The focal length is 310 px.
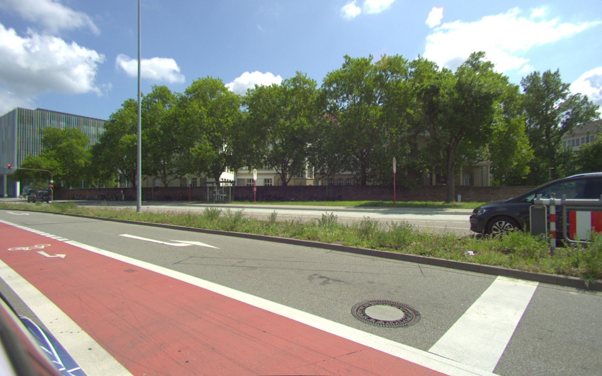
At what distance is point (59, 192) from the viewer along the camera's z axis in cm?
6773

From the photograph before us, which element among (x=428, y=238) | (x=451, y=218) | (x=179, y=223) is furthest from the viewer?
(x=451, y=218)

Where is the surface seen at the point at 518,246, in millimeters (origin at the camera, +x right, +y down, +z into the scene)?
(4428, 1159, 6238)

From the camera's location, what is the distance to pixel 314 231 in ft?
26.8

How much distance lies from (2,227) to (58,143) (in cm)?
6709

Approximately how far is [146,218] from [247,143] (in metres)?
27.0

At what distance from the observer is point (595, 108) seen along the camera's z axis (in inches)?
1954

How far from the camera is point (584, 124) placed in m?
49.7

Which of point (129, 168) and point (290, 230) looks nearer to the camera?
point (290, 230)

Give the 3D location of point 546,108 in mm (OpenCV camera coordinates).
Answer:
(41364, -12655, 51686)

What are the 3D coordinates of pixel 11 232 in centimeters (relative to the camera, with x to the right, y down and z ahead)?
(-1097, 168, 1203)

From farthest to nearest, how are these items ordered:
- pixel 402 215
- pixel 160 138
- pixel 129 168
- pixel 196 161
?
1. pixel 129 168
2. pixel 160 138
3. pixel 196 161
4. pixel 402 215

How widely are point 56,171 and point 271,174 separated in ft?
147

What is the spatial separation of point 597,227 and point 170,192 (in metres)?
52.2

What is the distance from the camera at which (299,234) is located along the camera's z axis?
849cm

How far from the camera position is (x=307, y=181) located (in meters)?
73.3

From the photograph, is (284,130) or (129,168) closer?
(284,130)

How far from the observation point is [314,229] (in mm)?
8518

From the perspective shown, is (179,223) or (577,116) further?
(577,116)

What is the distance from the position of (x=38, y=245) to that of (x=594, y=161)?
64.5m

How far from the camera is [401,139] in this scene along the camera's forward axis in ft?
149

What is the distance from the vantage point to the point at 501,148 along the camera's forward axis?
130 ft

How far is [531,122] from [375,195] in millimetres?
38049
